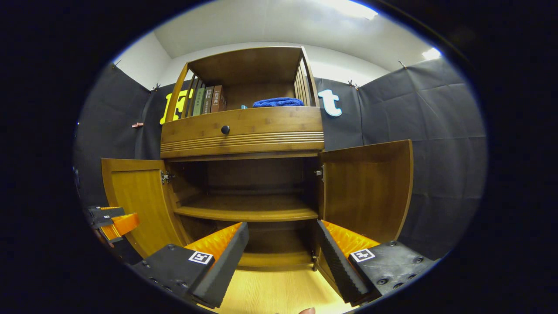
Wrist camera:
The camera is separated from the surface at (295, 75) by six hundred sixty-six millimetres.
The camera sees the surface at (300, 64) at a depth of five hundred twenty-three millimetres.
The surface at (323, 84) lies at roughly one thousand thirty millimetres from the camera.
